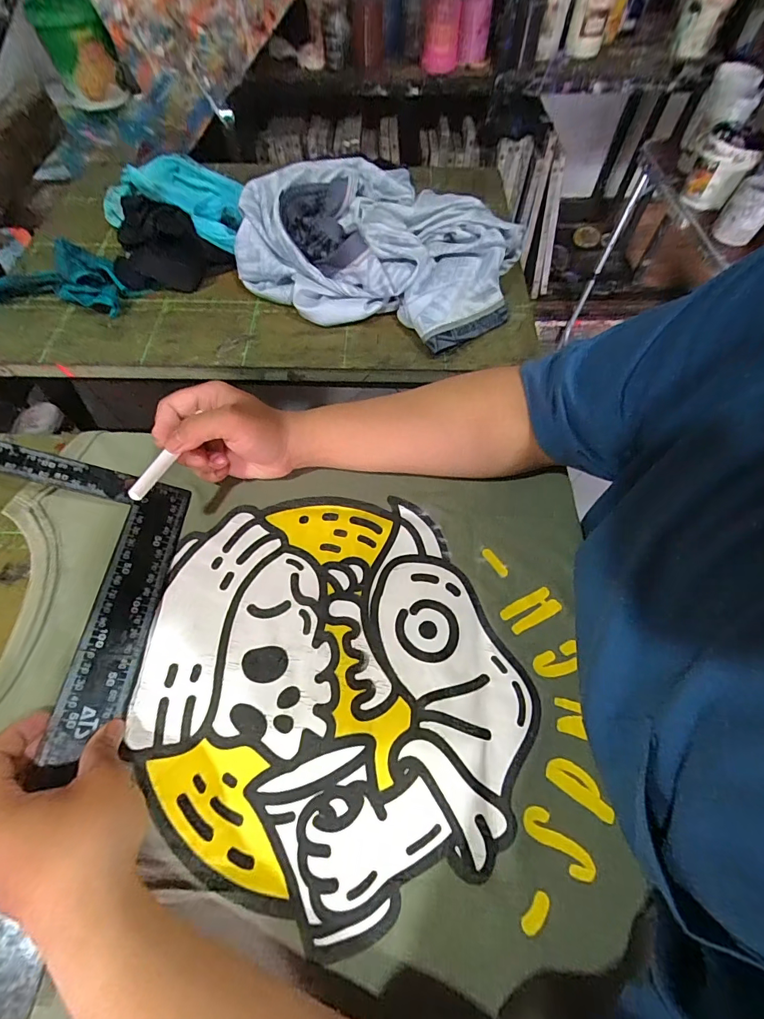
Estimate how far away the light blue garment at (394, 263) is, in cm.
46.1
